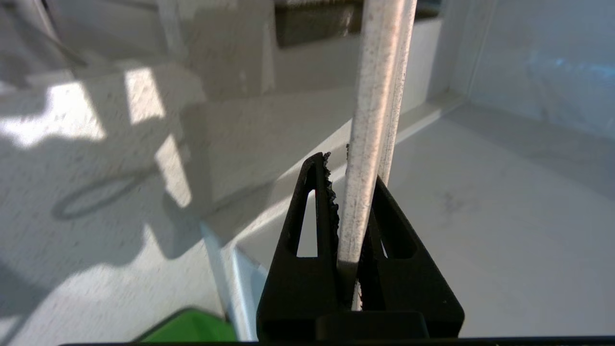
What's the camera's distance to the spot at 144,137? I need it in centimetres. About 26 centimetres.
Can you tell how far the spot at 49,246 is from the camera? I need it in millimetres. Looks like 251 millimetres.
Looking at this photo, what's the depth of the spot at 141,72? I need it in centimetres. It's 24 centimetres away.
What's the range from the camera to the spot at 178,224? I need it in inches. I'd say 13 inches.
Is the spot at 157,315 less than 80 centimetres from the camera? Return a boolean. True
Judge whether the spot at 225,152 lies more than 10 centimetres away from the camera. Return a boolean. True
